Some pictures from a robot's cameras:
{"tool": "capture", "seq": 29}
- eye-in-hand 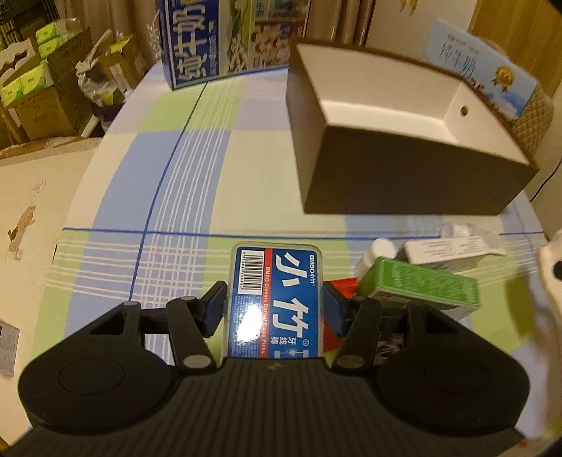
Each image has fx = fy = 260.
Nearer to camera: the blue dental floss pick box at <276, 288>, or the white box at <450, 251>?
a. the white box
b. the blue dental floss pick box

b.

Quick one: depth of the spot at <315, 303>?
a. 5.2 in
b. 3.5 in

a.

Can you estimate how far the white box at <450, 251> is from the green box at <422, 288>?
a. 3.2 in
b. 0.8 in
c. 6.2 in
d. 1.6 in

a.

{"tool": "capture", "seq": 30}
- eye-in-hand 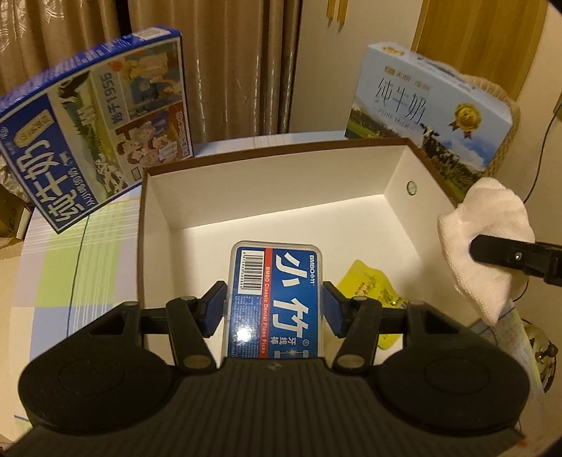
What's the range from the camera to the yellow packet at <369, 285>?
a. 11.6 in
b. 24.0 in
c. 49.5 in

a.

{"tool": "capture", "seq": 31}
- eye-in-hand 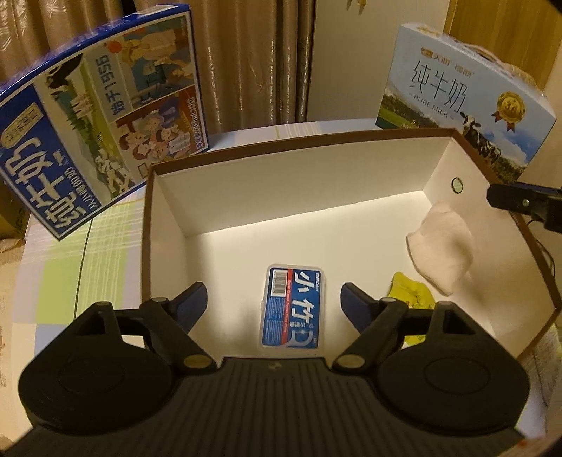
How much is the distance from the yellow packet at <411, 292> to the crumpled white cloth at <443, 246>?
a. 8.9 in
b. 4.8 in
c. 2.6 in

c.

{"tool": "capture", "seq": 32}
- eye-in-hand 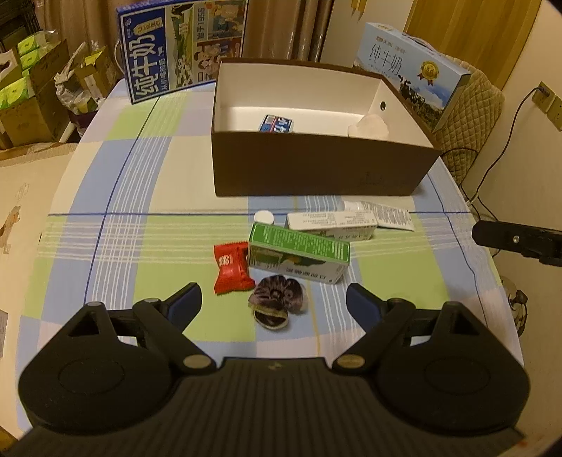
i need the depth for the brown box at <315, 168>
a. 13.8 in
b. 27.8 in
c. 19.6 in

a.

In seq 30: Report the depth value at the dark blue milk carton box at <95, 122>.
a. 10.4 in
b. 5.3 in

a.

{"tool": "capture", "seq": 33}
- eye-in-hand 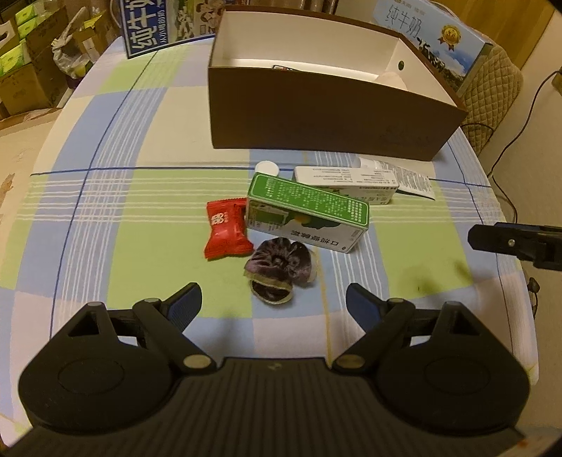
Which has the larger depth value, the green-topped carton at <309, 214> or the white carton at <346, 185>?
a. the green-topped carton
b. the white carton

b.

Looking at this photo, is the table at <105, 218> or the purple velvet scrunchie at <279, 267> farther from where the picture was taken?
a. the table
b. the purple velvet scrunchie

a.

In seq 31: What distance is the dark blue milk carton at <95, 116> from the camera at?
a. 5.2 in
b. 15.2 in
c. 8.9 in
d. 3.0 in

c.

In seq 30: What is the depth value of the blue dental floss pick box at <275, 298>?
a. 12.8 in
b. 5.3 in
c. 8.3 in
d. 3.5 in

b.

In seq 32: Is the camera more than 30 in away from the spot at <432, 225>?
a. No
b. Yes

a.

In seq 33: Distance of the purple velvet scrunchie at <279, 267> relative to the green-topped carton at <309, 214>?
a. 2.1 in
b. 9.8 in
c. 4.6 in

a.

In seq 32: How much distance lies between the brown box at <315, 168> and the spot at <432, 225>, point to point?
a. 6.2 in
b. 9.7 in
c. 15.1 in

b.

